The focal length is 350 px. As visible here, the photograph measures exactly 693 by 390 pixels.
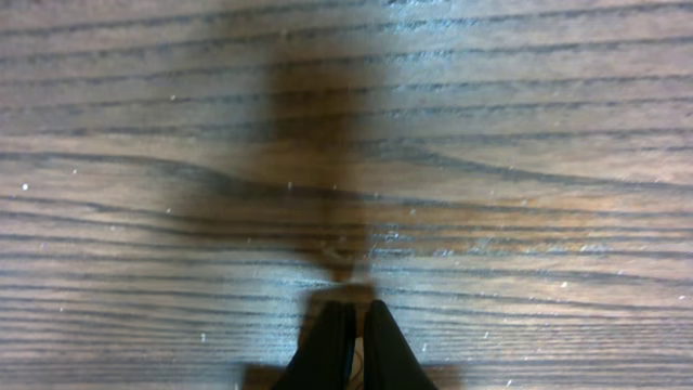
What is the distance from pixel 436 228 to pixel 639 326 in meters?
0.081

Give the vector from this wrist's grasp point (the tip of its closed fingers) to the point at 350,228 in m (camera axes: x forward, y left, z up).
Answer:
(0.007, -0.002, 0.025)

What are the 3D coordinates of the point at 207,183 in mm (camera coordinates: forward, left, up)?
(96, 38, 3)

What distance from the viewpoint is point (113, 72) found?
0.086m

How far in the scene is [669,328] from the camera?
0.118 meters

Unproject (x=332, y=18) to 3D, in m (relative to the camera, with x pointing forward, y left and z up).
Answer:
(0.085, 0.004, 0.043)

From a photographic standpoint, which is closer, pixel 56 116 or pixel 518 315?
pixel 56 116

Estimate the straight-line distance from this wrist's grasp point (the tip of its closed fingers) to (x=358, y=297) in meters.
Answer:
0.015

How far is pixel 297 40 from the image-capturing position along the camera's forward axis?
0.086 m

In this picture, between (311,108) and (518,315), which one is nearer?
(311,108)

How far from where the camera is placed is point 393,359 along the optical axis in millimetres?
62

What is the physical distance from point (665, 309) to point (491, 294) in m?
0.060

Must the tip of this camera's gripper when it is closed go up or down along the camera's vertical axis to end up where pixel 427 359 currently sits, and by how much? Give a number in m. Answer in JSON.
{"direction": "down", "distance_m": 0.021}

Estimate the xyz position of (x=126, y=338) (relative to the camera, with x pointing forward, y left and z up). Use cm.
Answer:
(11.0, 7.0, -4.5)

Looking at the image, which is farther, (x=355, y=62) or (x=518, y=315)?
(x=518, y=315)

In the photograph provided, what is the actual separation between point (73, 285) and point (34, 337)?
2.4 cm

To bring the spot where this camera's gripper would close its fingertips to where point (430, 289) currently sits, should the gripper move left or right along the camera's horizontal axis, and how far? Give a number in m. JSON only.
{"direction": "right", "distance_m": 0.027}

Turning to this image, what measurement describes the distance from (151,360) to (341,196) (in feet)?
0.273

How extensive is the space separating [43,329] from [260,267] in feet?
0.235

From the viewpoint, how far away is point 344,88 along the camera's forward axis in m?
0.090

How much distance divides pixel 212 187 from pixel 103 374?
0.077 metres

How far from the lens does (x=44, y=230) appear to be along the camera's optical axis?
0.098 m

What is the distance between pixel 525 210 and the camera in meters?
0.102

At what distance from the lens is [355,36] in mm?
86

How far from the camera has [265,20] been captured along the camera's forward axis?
0.084m
